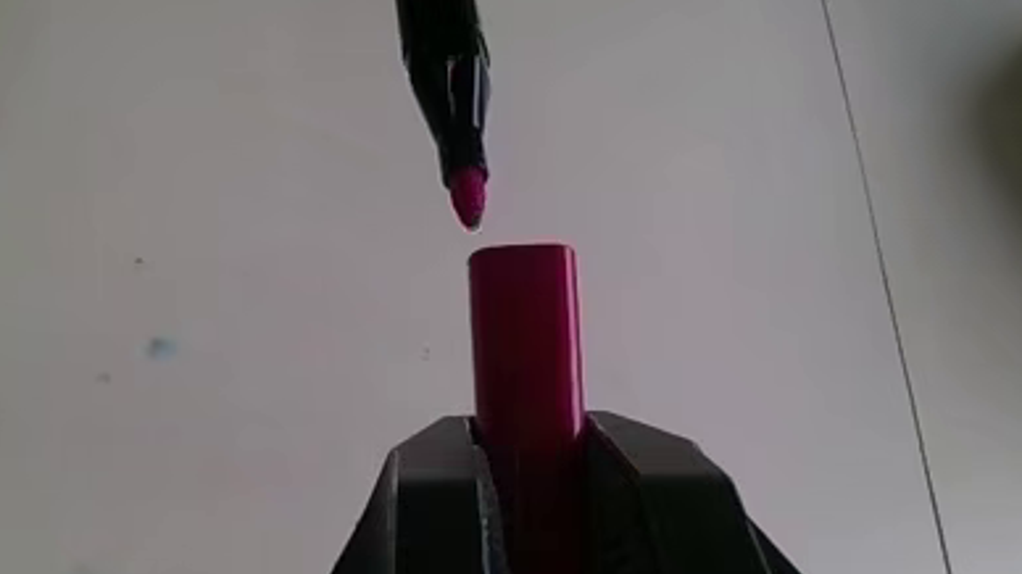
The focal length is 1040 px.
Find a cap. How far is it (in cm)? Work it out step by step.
Pixel: (525, 364)
Opposite edges: (478, 425), (586, 419)
Apparent size = sqrt((586 - 478)**2 + (425 - 419)**2) = 108 px
True size ~ 1.0 cm
Depth = focal length * true size / apparent size = 1040 * 1.0 / 108 = 9.6 cm
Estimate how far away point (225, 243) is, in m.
0.190
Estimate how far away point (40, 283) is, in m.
0.170
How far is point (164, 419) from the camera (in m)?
0.173
